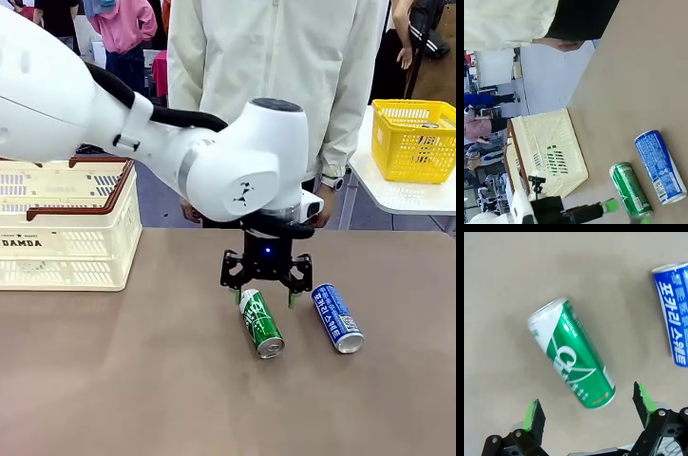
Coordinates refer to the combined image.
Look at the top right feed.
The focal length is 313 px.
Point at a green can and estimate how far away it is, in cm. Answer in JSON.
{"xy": [631, 188], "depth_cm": 68.0}
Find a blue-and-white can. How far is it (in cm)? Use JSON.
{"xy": [661, 166], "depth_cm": 53.6}
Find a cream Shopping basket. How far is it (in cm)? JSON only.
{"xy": [551, 157], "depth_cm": 99.0}
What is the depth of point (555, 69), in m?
3.316
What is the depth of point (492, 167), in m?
5.063
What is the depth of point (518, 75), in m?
4.976
